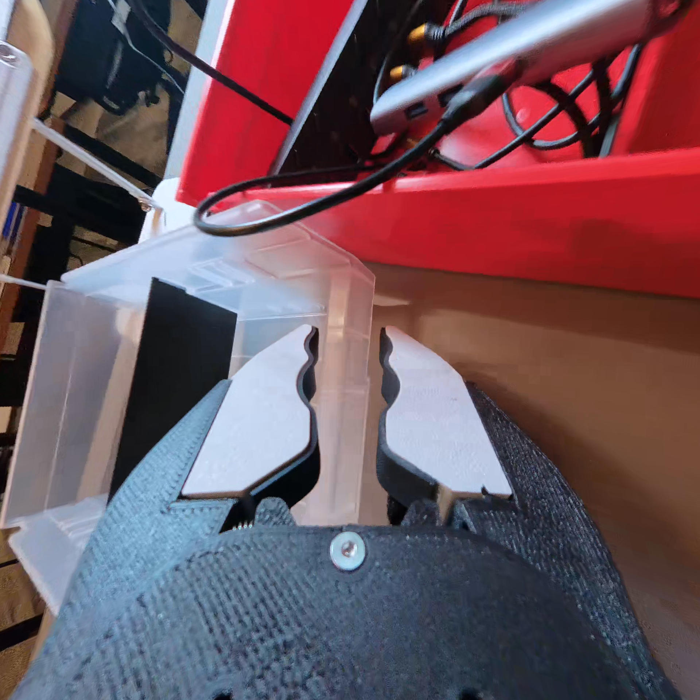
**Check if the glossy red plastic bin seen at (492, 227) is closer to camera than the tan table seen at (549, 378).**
yes

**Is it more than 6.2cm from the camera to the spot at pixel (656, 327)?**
yes

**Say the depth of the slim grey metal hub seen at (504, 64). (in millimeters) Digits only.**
87

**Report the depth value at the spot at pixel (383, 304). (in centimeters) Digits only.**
20.2

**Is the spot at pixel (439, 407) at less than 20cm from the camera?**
yes

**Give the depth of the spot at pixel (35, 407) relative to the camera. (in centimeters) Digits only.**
25.7

